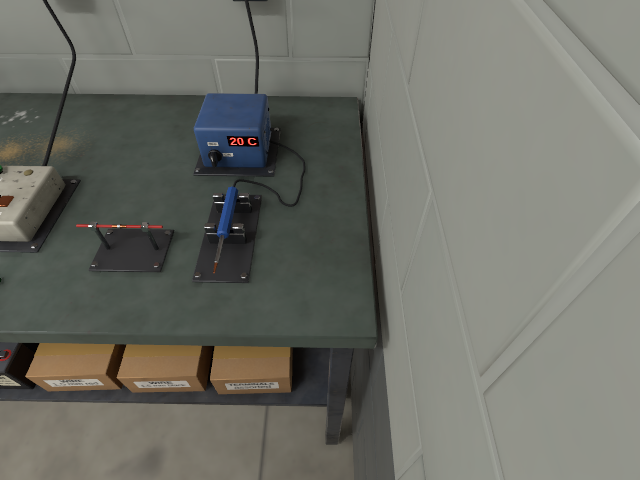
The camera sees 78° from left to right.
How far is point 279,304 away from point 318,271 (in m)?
0.10

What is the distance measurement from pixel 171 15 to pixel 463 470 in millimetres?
1058

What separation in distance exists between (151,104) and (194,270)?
589mm

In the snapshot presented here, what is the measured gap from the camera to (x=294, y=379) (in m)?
1.21

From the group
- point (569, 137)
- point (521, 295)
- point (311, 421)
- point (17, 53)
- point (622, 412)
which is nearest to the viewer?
point (622, 412)

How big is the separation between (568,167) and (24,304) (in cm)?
79.2

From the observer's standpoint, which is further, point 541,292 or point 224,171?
point 224,171

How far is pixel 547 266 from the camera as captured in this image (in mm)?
196

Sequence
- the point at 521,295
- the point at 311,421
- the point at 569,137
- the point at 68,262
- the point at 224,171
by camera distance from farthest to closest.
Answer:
1. the point at 311,421
2. the point at 224,171
3. the point at 68,262
4. the point at 521,295
5. the point at 569,137

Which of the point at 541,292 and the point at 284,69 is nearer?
the point at 541,292

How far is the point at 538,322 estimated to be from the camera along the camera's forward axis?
206 mm

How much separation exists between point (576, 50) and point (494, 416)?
0.698 ft

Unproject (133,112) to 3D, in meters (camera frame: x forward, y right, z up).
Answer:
(1.028, -0.488, 0.333)

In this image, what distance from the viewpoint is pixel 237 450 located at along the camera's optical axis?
1.33 metres

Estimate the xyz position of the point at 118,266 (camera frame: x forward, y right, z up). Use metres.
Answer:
(0.707, -0.362, -0.048)

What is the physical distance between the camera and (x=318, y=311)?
2.153ft

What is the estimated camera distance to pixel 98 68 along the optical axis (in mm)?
1038

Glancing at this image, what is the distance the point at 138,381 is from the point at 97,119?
2.353 ft

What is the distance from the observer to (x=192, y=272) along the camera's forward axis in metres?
0.71

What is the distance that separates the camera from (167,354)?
1.13 metres

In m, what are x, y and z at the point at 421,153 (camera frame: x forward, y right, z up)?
(0.455, 0.117, 0.100)

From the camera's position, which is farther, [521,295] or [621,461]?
[521,295]

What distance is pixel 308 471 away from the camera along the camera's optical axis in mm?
1293
